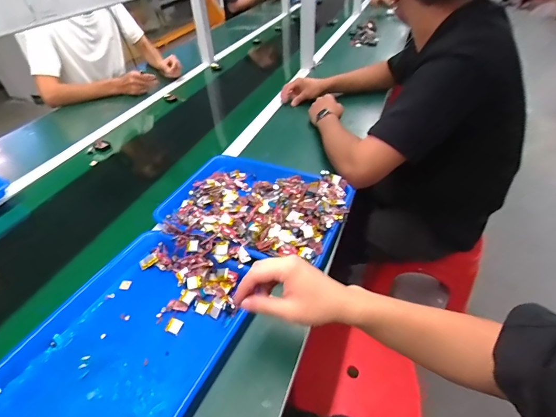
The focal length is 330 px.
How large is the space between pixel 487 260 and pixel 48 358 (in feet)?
5.004

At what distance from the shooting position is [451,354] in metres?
0.391

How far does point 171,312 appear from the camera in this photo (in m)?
0.473

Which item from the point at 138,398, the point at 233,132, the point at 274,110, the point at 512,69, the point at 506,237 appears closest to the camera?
the point at 138,398

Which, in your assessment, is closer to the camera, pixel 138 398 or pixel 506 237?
pixel 138 398

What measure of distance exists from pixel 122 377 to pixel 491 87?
0.840 m

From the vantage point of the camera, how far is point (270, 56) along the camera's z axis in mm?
2473

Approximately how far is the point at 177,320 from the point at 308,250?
22.7 cm

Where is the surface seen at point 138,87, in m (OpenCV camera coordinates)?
(-0.479, -0.414, 1.097)

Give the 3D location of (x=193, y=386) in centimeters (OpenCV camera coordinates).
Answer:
(-10.7, 22.3, 40.5)

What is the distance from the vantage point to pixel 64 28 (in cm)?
107.5

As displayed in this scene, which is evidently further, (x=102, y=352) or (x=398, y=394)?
(x=398, y=394)

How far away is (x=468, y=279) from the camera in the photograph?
3.311 feet

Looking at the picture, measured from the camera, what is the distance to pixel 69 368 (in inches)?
16.24

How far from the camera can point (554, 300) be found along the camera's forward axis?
4.341 ft

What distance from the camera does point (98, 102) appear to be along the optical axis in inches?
44.18

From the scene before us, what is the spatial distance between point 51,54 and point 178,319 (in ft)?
3.563

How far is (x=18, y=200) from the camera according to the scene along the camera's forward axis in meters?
0.702

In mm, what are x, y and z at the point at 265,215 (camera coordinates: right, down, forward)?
(-24, 12, 582)

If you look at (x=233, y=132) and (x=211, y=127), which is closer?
(x=211, y=127)

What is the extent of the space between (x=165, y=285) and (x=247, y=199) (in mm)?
228

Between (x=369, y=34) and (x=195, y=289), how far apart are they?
1.397 m

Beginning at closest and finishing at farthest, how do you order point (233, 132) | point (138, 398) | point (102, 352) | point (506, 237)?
point (138, 398) < point (102, 352) < point (506, 237) < point (233, 132)
